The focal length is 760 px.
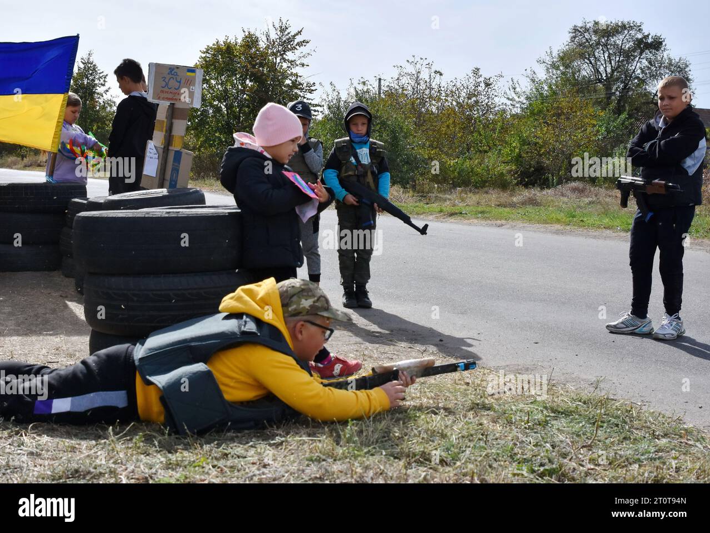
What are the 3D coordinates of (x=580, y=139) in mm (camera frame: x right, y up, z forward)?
(7629, 4305, 25869)

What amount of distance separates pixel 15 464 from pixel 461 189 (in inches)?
847

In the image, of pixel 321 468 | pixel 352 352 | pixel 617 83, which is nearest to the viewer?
pixel 321 468

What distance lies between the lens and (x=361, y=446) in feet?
11.5

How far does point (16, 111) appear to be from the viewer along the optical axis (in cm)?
853

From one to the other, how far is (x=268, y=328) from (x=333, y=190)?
397 centimetres

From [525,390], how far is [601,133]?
80.3ft

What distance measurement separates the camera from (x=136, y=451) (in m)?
3.52

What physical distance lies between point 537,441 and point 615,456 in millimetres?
357

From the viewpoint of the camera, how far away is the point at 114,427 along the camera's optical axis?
394 cm

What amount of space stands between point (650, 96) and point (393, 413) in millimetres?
55822

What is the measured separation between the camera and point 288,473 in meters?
3.24

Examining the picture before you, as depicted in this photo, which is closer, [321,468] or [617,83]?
[321,468]

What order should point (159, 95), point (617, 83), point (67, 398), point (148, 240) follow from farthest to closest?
point (617, 83)
point (159, 95)
point (148, 240)
point (67, 398)

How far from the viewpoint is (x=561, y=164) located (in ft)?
84.2

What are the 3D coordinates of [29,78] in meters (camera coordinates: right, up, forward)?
(-3.70, 2.14, 8.68)

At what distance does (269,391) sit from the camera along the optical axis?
155 inches

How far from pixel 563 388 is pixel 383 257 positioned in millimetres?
6273

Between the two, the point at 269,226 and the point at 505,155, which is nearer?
the point at 269,226

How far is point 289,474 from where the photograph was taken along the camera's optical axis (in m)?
3.23

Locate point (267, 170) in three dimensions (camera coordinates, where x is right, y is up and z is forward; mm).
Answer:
(-592, 647, 5170)

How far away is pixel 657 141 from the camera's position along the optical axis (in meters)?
6.39

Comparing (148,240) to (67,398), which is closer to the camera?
(67,398)
